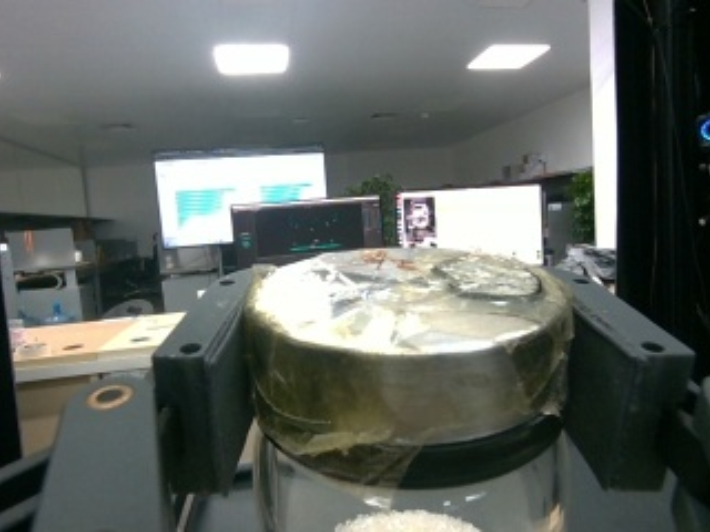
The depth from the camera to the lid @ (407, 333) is 2.7 in.
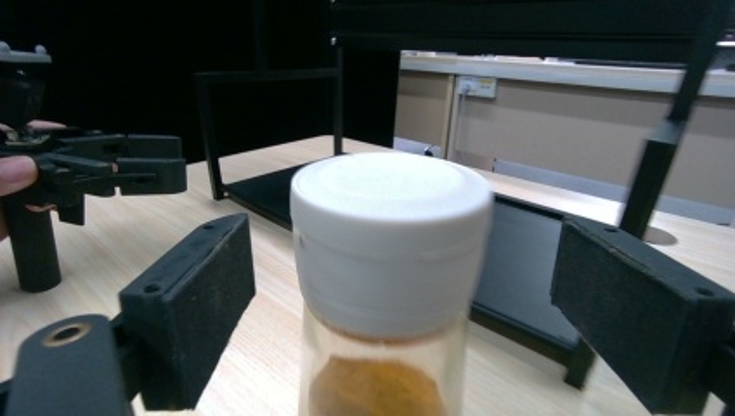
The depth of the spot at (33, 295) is 9.9 in.
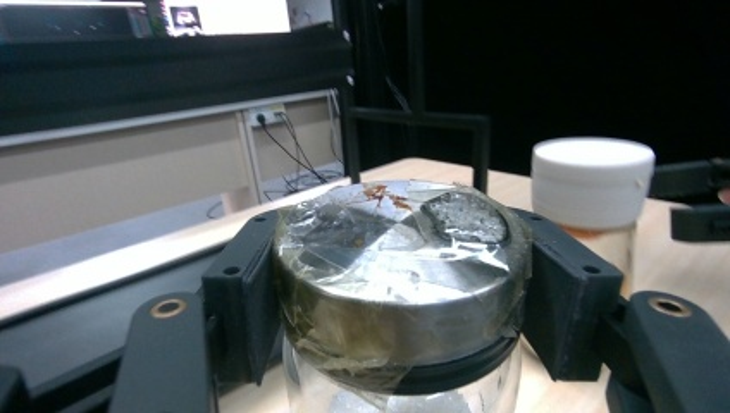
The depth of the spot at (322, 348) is 2.8 in.
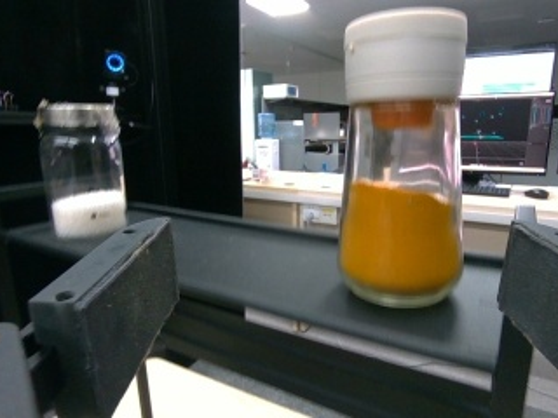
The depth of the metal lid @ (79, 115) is 11.0 in.
